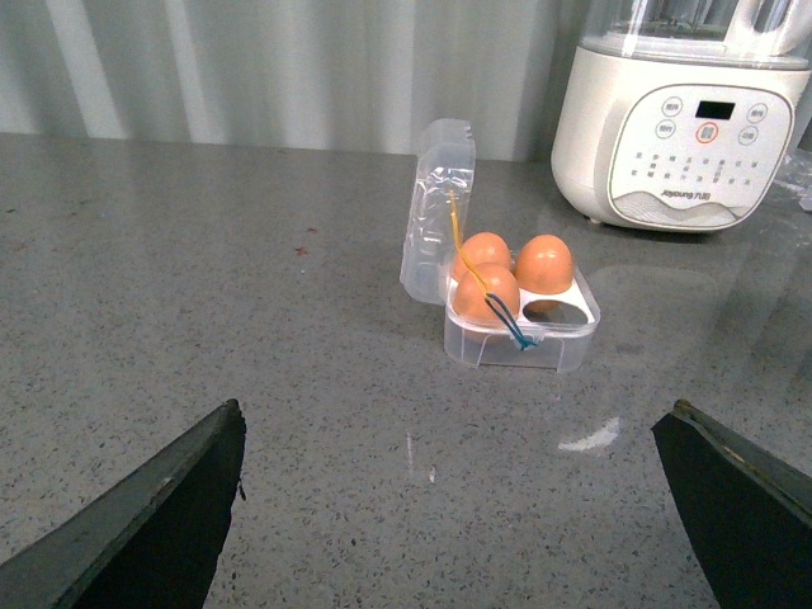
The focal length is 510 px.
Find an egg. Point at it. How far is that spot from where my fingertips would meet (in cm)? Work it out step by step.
Where the fingertips would meet: pixel (449, 419), depth: about 10.2 cm
Egg: pixel (546, 267), depth: about 34.3 cm
Forward = object depth - fingertip depth = 34.3 - 10.2 = 24.1 cm
Right of the fingertips: about 8.7 cm
Down from the fingertips: about -5.2 cm
Total distance = sqrt(forward^2 + right^2 + down^2) = sqrt(24.1^2 + 8.7^2 + (-5.2)^2) = 26.1 cm
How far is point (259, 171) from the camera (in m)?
0.655
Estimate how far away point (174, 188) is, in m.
0.587
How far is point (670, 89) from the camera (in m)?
0.440
